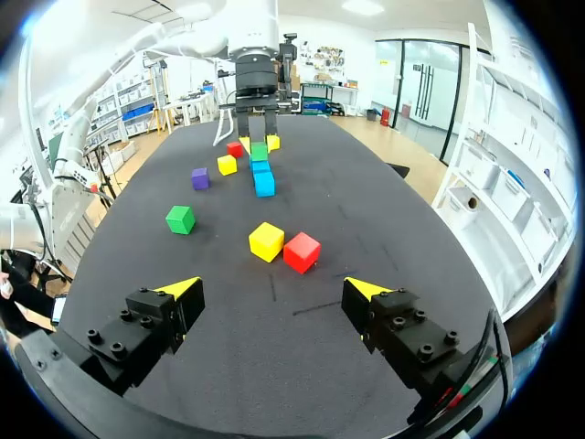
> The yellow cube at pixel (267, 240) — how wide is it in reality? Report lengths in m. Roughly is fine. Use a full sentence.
The width across the yellow cube at pixel (267, 240) works out to 0.04 m.
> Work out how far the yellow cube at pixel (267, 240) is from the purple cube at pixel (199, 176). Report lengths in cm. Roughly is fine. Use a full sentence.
The real-world distance between the yellow cube at pixel (267, 240) and the purple cube at pixel (199, 176) is approximately 20 cm.
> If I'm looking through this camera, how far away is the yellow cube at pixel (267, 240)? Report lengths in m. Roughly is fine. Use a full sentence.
The yellow cube at pixel (267, 240) appears at a camera distance of 0.22 m.
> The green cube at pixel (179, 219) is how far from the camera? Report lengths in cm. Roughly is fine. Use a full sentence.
The camera is separated from the green cube at pixel (179, 219) by 24 cm.
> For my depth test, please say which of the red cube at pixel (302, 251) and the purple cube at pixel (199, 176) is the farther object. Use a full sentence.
Between the red cube at pixel (302, 251) and the purple cube at pixel (199, 176), the one lying at greater depth is the purple cube.
